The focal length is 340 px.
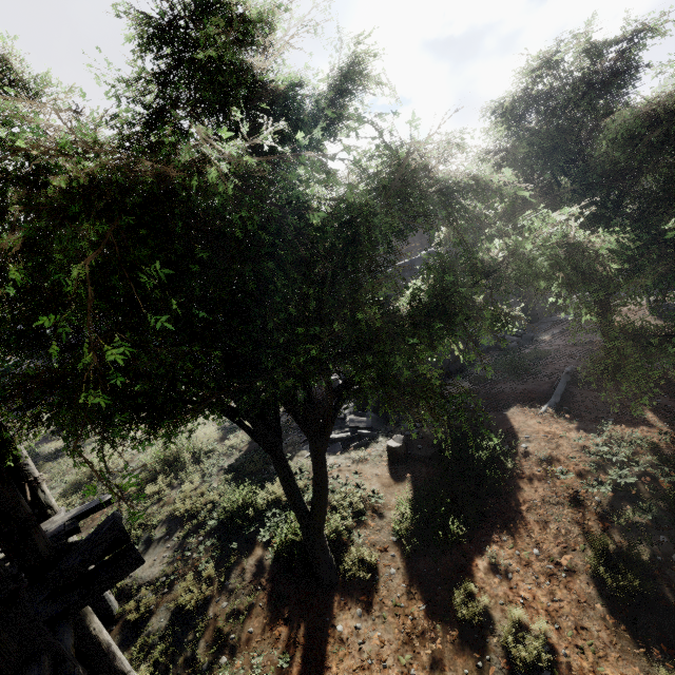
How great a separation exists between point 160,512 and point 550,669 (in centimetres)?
887

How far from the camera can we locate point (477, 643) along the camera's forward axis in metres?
5.11

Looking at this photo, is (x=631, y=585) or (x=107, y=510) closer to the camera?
(x=631, y=585)

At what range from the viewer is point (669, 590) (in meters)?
5.05

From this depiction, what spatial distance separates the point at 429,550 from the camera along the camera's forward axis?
6.35 meters

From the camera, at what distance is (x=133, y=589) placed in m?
7.36

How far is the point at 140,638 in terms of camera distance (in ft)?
20.7

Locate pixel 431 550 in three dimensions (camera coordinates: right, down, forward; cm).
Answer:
(182, 409, 649)

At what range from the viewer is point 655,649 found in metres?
4.57

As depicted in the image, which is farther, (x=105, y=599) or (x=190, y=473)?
(x=190, y=473)

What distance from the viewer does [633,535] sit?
582 cm

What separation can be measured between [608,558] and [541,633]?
173 centimetres

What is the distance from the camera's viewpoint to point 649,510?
5.89m

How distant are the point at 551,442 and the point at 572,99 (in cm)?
736

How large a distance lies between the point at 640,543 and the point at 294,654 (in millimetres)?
6049

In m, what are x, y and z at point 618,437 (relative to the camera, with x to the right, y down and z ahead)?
(6.28, 2.23, 7.54)

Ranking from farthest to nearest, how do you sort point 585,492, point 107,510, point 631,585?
1. point 107,510
2. point 585,492
3. point 631,585

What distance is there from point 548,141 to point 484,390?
6.95m

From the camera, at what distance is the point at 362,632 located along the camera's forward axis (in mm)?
5582

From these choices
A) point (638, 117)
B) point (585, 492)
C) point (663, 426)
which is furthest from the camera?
point (663, 426)

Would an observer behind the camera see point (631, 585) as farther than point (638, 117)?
No

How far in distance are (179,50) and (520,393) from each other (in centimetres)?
1102

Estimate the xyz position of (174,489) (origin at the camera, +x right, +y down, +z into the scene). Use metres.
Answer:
(-4.90, 4.59, 10.16)
